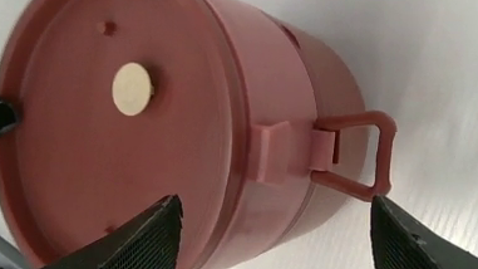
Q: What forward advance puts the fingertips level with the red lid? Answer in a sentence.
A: Moving straight along its axis, the tool tip reaches the level of the red lid after 0.048 m.
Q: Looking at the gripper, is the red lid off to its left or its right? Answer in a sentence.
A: The lateral correction needed for the red lid is to the left.
